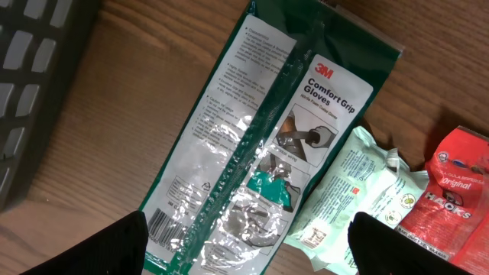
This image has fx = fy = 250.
- so is the green glove package near 301,71 left of the tool tip or what
- No.
- Please tell me if, in the camera image, the end effector must shift up or down to be aimed at the green glove package near 301,71.
- Up.
- would 9.9 inches of forward travel leave the gripper short of the green glove package near 301,71
- No.
